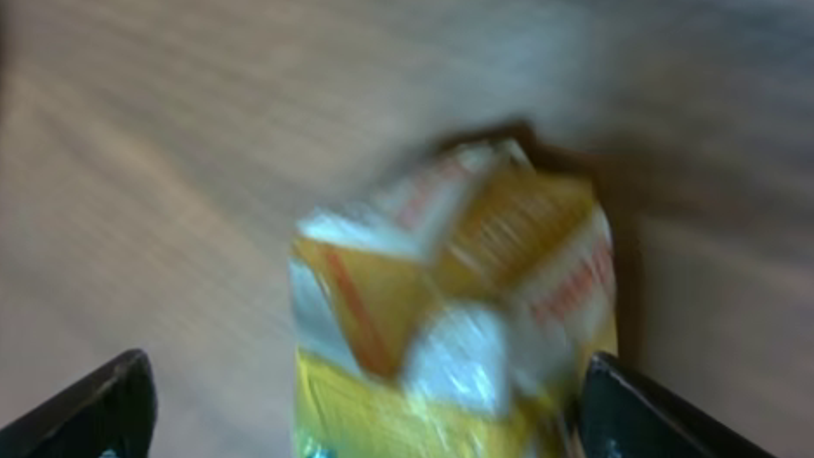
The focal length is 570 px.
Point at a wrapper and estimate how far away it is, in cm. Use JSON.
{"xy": [452, 271], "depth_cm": 9.1}
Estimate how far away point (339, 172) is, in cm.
14.5
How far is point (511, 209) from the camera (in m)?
0.103
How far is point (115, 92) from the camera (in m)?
0.169
